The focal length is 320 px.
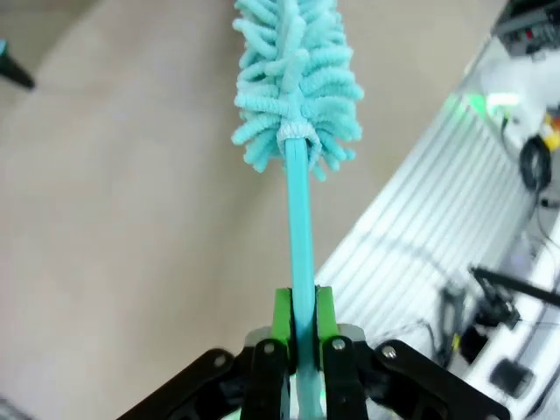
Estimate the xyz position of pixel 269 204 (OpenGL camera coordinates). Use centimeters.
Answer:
(-1.5, 1.3, -34.5)

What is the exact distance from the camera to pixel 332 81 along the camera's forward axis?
0.14 metres

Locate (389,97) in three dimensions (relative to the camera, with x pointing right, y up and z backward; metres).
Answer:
(0.133, 0.149, -0.366)

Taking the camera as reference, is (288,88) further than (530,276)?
No

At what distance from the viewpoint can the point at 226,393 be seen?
9.7 cm

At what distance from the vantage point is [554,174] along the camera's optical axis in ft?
2.17

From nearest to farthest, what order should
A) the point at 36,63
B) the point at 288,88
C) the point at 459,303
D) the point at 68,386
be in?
the point at 288,88 < the point at 36,63 < the point at 68,386 < the point at 459,303

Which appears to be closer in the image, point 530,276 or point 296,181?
point 296,181

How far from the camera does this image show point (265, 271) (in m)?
0.35

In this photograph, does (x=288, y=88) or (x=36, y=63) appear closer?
(x=288, y=88)

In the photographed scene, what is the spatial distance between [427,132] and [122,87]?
1.710 ft

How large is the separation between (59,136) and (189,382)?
308mm

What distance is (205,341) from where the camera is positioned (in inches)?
13.71

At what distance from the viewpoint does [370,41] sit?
0.35 m

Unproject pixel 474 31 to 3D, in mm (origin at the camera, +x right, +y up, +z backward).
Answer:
(316, 305, -396)

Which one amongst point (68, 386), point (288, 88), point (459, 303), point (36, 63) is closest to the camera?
point (288, 88)

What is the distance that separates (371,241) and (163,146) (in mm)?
391

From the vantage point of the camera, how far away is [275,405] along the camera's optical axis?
7.9 cm

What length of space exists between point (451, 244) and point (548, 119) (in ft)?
1.46

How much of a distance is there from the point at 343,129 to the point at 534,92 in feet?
1.95

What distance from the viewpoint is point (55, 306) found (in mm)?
293

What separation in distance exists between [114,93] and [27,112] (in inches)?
4.33

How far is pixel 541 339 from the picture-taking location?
2.057 feet
